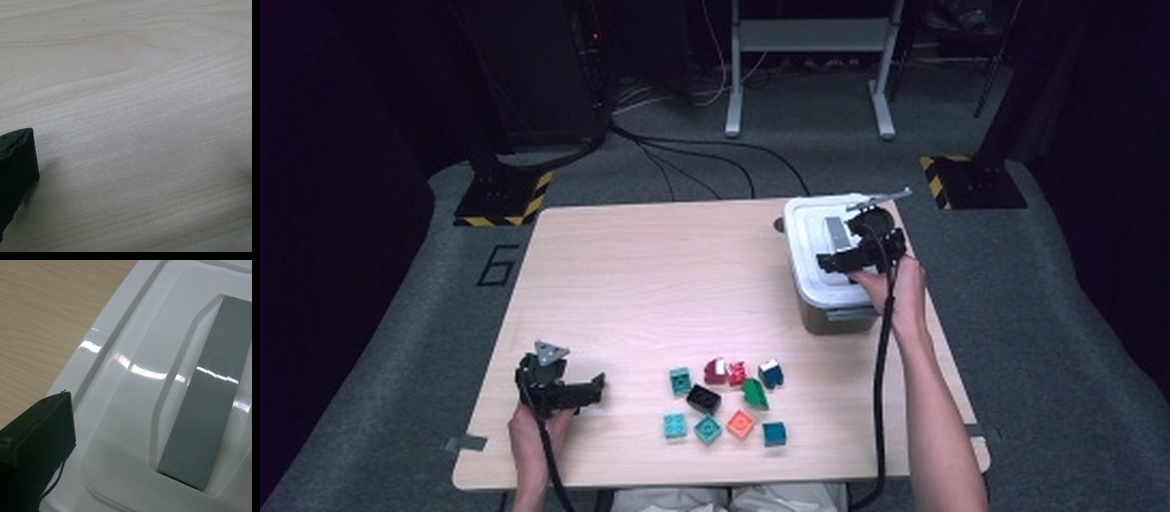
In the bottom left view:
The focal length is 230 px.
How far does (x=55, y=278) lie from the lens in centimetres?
38.1

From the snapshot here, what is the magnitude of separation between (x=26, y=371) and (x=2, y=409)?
53 millimetres

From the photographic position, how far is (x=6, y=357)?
323 mm

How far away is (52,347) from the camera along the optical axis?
319 mm

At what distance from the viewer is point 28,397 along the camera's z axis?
0.952 ft

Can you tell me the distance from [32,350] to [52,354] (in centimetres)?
3.1

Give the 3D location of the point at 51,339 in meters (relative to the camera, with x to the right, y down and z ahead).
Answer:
(-0.099, -0.064, 0.326)

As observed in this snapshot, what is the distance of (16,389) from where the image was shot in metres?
0.298

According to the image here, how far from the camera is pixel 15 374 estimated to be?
308 millimetres

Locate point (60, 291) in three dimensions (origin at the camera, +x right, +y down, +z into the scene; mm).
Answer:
(-100, -147, 366)

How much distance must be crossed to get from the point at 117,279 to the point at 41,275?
4.93 inches

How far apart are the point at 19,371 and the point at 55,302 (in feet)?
0.396

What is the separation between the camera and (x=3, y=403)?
0.958 feet

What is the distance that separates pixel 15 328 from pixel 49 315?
2.00 inches

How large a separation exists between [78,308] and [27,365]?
109mm

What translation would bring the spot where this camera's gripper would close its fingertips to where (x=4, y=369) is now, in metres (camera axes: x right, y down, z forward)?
(-0.177, -0.027, 0.203)

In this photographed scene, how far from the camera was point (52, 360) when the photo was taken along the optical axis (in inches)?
12.22

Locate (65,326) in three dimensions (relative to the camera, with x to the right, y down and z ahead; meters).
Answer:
(-0.083, -0.083, 0.333)

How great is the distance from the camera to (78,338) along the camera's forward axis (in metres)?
0.321
